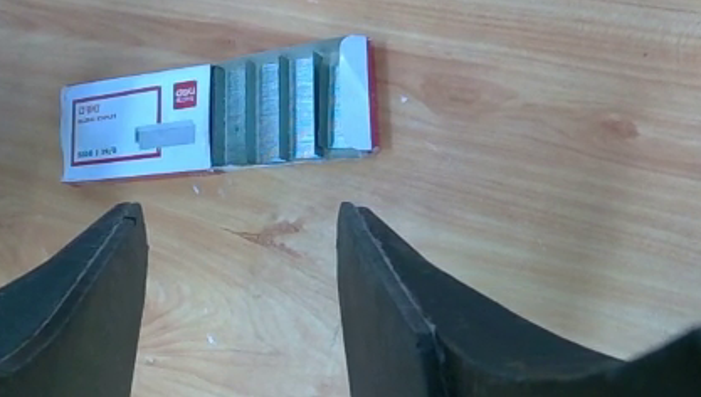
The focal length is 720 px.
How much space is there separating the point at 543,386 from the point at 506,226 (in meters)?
0.18

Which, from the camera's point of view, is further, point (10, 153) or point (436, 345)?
point (10, 153)

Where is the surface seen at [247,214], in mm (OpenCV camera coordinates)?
(-37, 5, 254)

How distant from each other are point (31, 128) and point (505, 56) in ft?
0.64

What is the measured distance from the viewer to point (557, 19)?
0.23 m

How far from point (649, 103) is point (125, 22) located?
19.1 cm

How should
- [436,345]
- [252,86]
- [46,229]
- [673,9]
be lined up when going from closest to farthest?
1. [436,345]
2. [673,9]
3. [252,86]
4. [46,229]

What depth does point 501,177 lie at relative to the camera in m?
0.23

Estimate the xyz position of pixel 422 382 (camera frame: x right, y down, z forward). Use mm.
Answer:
(7, 18, 75)

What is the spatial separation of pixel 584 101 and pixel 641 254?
4.6cm

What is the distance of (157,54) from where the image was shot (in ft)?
0.90

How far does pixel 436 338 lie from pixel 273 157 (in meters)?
0.17

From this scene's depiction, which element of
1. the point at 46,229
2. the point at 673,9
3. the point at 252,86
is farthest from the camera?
the point at 46,229

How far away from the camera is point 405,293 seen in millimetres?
99

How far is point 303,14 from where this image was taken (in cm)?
25.3

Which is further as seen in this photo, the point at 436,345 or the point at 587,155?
the point at 587,155

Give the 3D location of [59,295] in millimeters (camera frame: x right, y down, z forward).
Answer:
(-39, 13, 93)

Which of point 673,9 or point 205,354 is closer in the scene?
point 673,9

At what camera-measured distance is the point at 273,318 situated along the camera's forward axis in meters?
0.25

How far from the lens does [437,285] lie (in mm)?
104

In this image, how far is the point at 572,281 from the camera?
21.9cm

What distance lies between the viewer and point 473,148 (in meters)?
0.23

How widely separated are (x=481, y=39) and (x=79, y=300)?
0.565 feet
